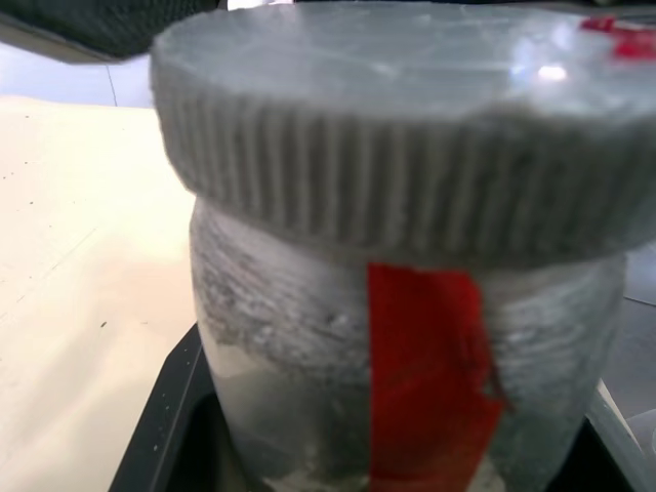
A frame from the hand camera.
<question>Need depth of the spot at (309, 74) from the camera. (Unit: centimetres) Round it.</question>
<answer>6</answer>
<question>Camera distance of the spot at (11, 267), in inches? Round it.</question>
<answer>12</answer>
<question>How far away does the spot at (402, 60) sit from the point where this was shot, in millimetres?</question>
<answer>67</answer>
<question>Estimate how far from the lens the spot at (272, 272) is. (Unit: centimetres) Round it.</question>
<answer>6</answer>
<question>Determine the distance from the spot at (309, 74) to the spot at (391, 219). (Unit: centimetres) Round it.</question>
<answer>3</answer>
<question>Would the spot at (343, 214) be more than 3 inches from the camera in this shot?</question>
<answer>No</answer>
